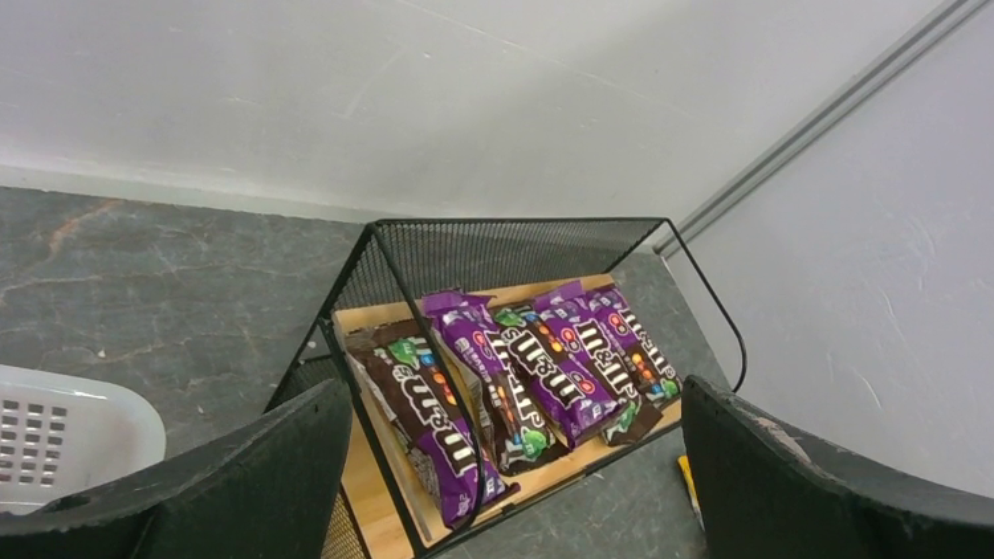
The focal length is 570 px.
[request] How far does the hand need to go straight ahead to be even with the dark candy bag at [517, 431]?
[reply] roughly 9.3 centimetres
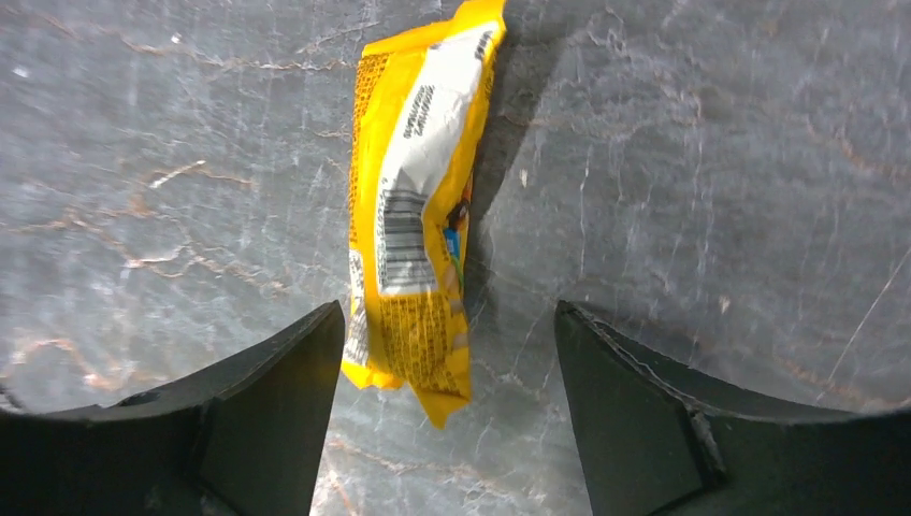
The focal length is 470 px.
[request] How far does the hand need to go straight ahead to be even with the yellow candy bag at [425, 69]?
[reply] roughly 4.5 centimetres
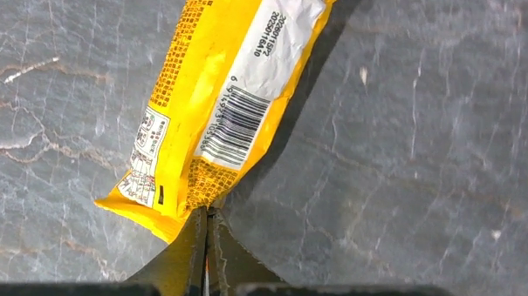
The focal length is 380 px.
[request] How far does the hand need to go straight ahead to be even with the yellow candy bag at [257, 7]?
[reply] roughly 4.3 centimetres
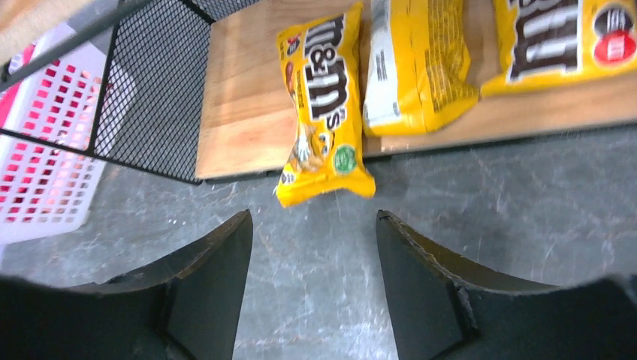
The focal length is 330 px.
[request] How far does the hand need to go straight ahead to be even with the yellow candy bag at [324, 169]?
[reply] roughly 4.4 centimetres
